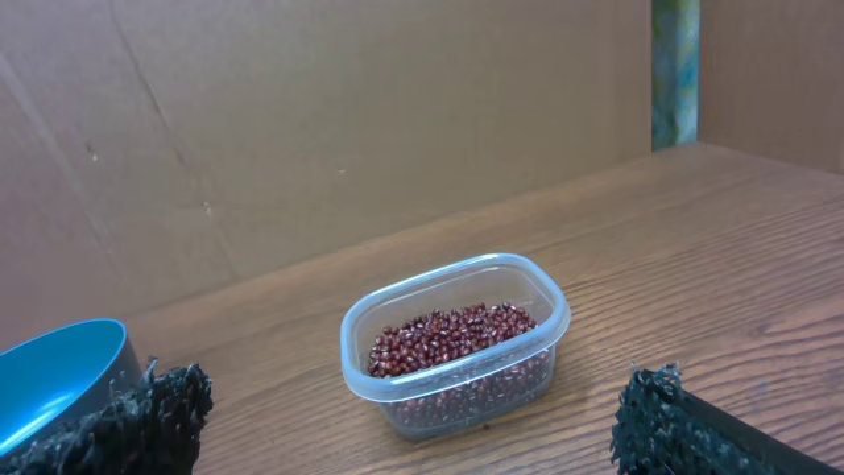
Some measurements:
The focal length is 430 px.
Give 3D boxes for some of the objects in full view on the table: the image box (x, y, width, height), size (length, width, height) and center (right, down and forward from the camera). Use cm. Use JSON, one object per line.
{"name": "clear plastic container", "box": [340, 253, 231, 186], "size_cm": [15.4, 11.6, 7.4], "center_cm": [2.7, 8.6, 32.2]}

